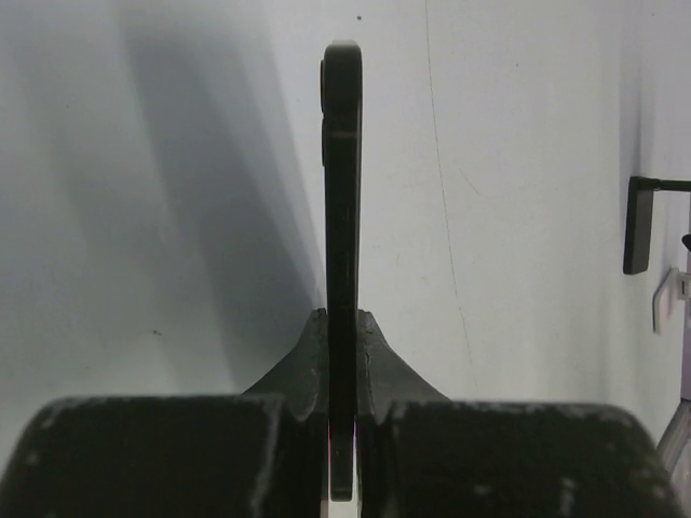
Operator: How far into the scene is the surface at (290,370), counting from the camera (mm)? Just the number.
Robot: 92
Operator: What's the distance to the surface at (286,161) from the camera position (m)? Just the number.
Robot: 0.179
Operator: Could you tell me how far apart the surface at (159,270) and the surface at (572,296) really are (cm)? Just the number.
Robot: 38.3
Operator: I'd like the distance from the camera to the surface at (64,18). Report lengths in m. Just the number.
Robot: 0.124
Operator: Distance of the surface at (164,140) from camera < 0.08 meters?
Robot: nope
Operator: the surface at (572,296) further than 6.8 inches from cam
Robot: yep
